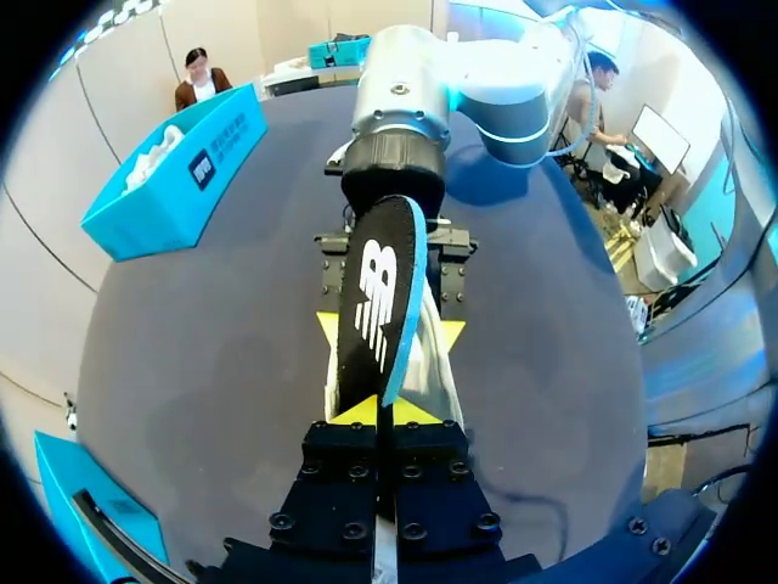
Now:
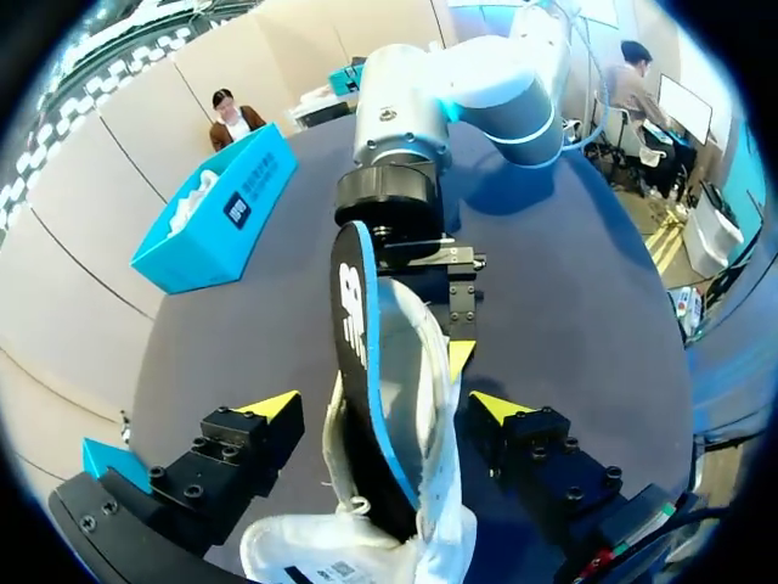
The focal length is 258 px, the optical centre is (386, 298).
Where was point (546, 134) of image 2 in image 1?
[538, 139]
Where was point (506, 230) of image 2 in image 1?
[483, 221]
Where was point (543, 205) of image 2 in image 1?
[518, 202]
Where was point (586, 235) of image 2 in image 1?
[557, 236]
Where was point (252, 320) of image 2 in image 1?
[209, 291]
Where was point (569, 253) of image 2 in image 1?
[541, 250]
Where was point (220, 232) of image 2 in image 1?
[182, 191]
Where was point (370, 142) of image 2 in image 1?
[377, 113]
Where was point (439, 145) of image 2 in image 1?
[443, 128]
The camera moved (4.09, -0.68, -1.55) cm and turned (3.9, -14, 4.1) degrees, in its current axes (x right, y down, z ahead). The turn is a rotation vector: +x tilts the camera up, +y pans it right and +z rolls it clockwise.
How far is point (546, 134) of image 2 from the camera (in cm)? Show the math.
In image 1: (538, 139)
Lens distortion: too large to triangulate
Depth ≈ 19.7 cm
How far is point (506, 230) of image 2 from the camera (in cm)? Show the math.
In image 1: (483, 221)
Lens distortion: too large to triangulate
Depth ≈ 29.4 cm
